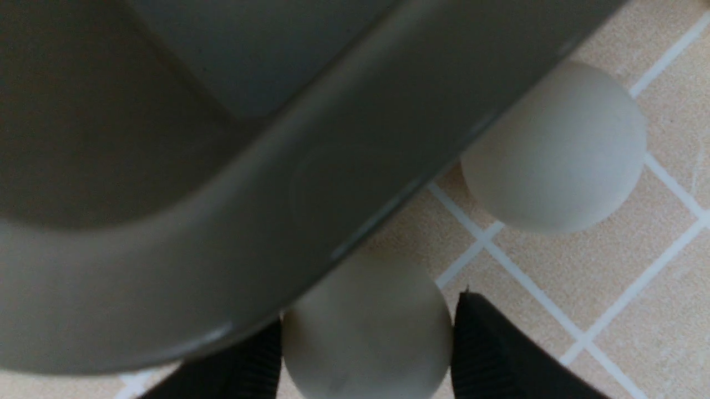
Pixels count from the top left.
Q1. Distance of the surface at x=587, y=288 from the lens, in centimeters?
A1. 14.0

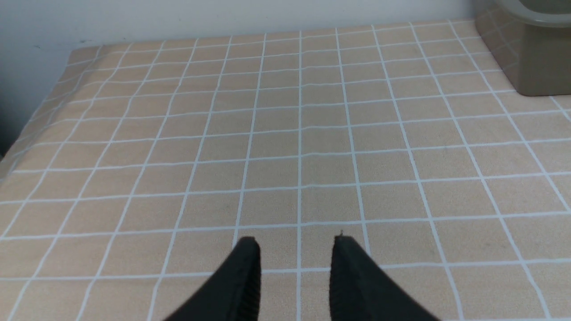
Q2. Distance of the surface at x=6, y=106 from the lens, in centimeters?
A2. 67.3

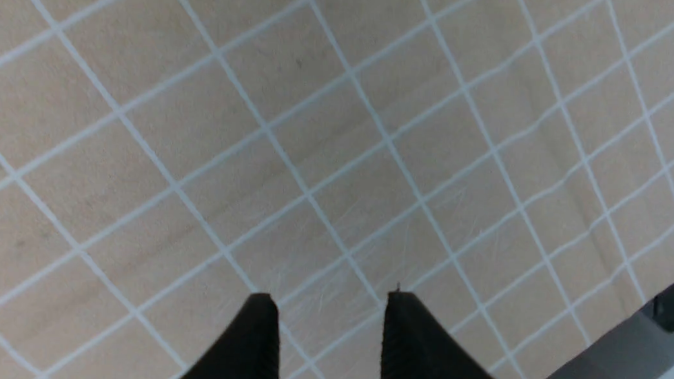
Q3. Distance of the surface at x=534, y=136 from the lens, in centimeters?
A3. 31.7

